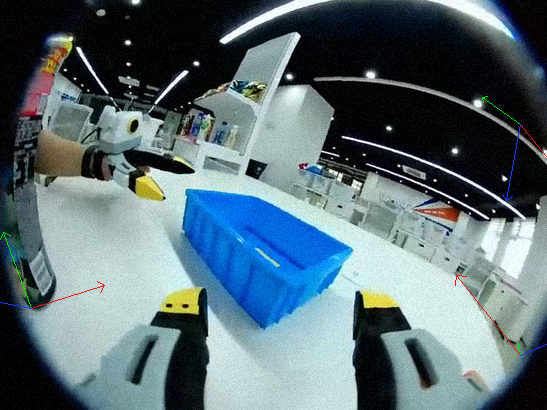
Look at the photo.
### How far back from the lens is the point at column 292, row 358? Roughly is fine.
It's about 12 centimetres away.

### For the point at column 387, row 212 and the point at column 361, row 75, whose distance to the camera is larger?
Farther: the point at column 361, row 75

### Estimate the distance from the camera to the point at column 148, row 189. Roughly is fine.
Approximately 15 centimetres.

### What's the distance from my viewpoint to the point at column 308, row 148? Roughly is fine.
I'd say 331 centimetres.

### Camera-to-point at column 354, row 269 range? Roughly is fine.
That's 37 centimetres.

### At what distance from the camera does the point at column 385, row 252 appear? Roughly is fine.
About 60 centimetres.

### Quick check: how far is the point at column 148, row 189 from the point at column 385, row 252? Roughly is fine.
Approximately 72 centimetres.

